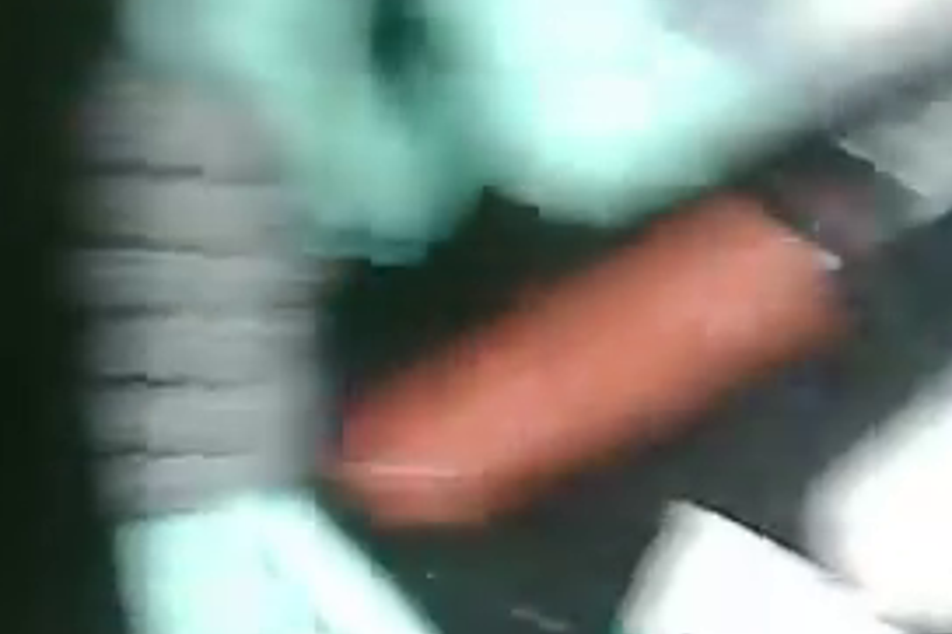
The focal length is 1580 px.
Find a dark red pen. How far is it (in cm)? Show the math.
Position in the image: (586, 362)
Edges: (345, 494), (822, 243)
Span in the image = sqrt((822 - 345)^2 + (494 - 243)^2) = 539 px
Physical span ≈ 4.9 cm
Depth = focal length * physical span / span in the image = 1580 * 4.9 / 539 = 14.4 cm
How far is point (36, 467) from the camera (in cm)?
14.5
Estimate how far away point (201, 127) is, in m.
0.127
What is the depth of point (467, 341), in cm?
14.5
